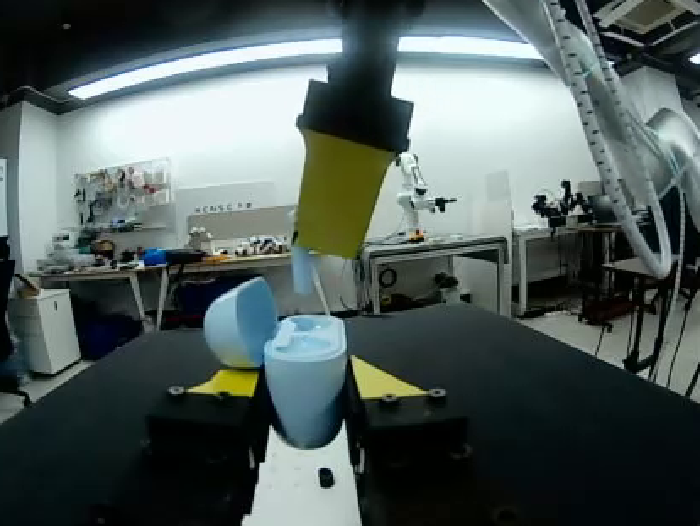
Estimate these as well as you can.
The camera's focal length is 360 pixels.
camera-to-spot at (176, 210) distance	9.7ft
depth of the spot at (261, 224)	9.9ft
the spot at (437, 131) camera depth	10.2ft
depth to the spot at (220, 80)	9.7ft
the spot at (85, 43) distance to camera	7.5ft
